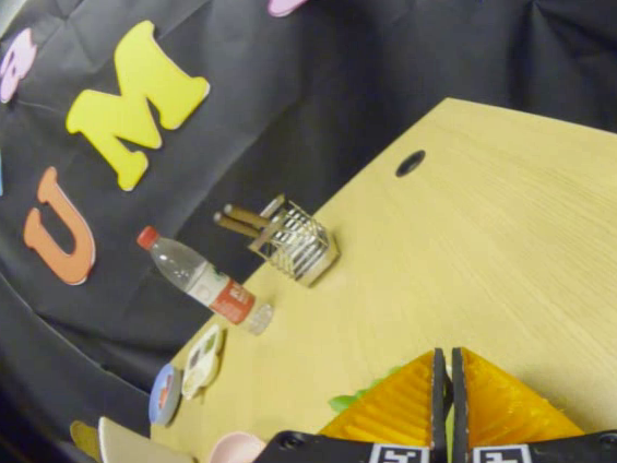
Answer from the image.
Along the camera's viewing axis, the light wooden table located at column 606, row 256 is 149mm out.
Of the surface at column 438, row 374 and the surface at column 330, row 107, the more remote from the camera is the surface at column 330, row 107.
Depth comparison of the surface at column 463, row 167 and the surface at column 429, row 131: the farther is the surface at column 429, row 131.
Between the surface at column 557, row 209 and the surface at column 458, row 78, the one that lies farther from the camera is the surface at column 458, row 78.
The distance from the camera to the surface at column 605, row 356 comes out to 116mm.
The segment joining the surface at column 458, row 78 and the surface at column 429, row 131 has a length of 270mm.
The straight-line distance between the surface at column 438, row 374 and the surface at column 463, row 167 is 321mm.
